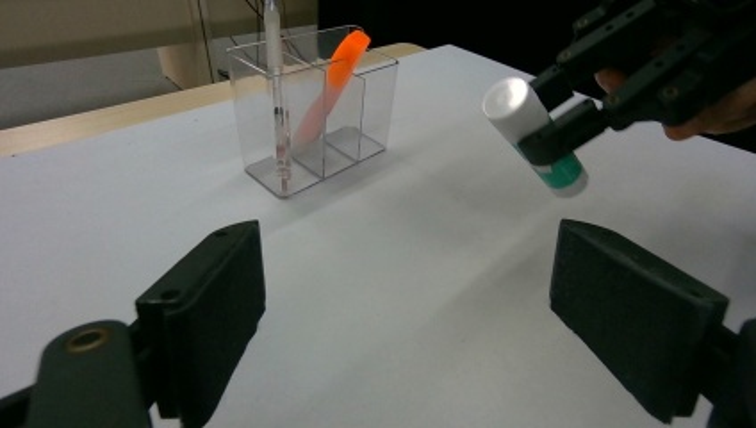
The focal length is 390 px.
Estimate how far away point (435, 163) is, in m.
0.37
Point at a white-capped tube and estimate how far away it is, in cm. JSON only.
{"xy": [516, 111], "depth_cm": 19.4}
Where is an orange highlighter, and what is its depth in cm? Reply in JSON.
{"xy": [353, 47], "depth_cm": 28.1}
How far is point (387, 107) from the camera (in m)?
0.34
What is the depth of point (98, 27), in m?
1.31
